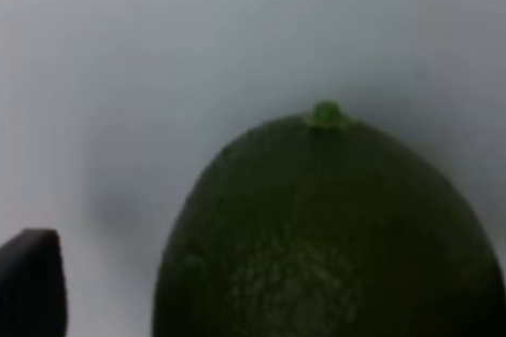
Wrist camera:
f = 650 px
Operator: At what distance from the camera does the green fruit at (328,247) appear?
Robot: 9.0 centimeters
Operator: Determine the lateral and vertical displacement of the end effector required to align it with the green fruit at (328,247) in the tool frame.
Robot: 0.3 centimeters to the right and 2.0 centimeters up
